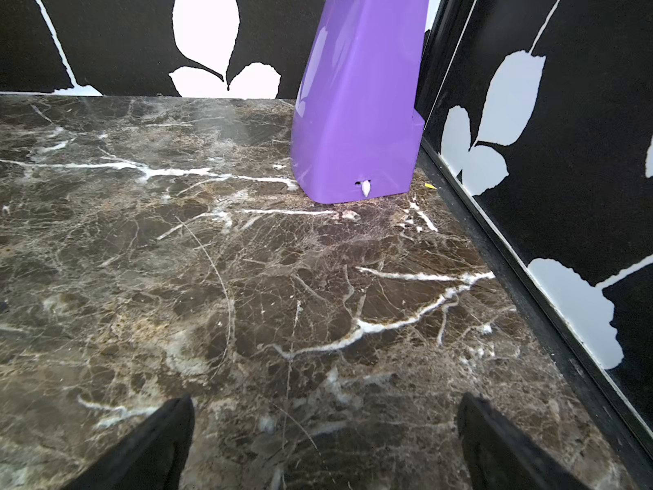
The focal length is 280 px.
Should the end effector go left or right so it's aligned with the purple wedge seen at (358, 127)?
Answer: right
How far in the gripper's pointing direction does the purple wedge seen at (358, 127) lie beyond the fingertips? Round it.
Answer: 0.16m
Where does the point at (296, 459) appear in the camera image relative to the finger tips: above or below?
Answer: below
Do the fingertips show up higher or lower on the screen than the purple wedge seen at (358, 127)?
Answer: lower
